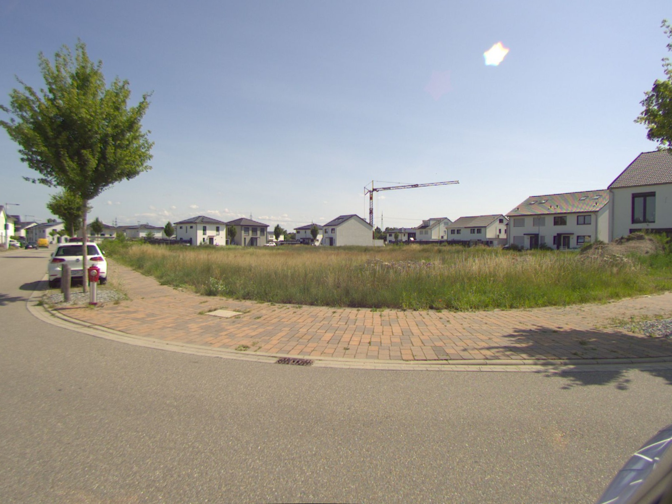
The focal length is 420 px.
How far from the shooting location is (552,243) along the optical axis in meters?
66.4

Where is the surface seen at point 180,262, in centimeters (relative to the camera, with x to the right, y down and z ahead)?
(-622, 42, 1632)

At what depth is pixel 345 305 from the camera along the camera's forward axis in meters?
9.48

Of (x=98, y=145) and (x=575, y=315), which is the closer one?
(x=575, y=315)

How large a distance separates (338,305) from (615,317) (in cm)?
555

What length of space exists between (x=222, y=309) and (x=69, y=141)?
22.0ft

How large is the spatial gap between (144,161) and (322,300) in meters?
7.23

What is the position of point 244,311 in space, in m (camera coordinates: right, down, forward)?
(-2.00, 1.25, 9.02)

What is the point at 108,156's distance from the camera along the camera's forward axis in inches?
414

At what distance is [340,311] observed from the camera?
894 cm

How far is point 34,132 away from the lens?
10175 millimetres

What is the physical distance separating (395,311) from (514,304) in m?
2.90

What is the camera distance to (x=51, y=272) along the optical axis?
13.0 meters

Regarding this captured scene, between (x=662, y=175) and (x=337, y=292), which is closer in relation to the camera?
(x=337, y=292)

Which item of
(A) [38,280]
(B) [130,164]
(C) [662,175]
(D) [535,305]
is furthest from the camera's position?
(C) [662,175]

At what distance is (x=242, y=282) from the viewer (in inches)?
447

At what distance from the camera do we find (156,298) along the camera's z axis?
35.3 ft

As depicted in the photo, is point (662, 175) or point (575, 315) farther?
point (662, 175)

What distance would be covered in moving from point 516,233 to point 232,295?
69.0 meters

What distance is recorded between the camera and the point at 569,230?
64.3m

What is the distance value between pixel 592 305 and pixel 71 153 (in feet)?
43.4

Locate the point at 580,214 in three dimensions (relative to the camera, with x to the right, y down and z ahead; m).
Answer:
(35.63, -5.23, 63.09)

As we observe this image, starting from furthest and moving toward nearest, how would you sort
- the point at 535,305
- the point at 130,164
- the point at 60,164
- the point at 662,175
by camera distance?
the point at 662,175
the point at 130,164
the point at 60,164
the point at 535,305
